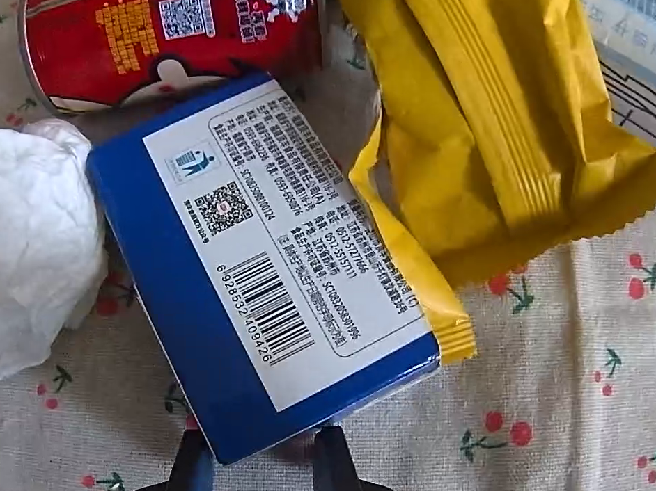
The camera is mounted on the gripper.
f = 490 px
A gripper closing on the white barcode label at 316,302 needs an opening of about 3.8 cm.
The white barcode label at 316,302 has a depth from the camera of 10.5 cm.
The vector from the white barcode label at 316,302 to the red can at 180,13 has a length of 8.1 cm.
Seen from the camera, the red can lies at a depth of 10.8 cm.
